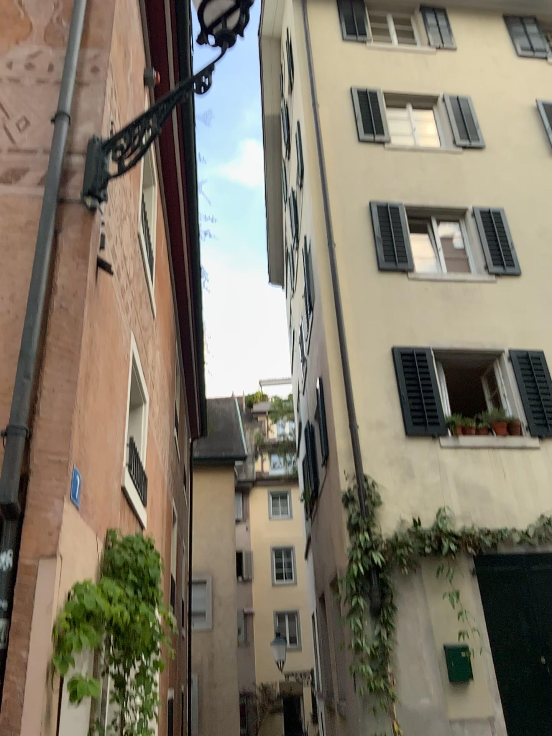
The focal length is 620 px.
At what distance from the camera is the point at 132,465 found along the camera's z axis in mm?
4070

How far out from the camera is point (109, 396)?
3936 millimetres

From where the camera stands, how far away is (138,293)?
4320mm

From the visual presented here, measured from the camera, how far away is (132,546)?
381cm

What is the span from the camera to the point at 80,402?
299cm

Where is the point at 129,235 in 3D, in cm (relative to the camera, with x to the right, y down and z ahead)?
(-99, -87, 414)

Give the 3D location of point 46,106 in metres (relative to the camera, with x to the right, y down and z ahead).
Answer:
(-1.37, -1.54, 3.65)

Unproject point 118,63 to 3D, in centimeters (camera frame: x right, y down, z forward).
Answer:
(-101, -192, 392)

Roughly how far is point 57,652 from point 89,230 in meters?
2.09

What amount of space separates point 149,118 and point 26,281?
108 cm

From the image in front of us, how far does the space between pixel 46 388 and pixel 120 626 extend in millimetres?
1389

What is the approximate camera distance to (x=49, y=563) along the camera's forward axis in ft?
8.16

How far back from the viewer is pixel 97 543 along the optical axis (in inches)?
139

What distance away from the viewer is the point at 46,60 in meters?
3.80

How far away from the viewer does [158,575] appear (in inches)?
157
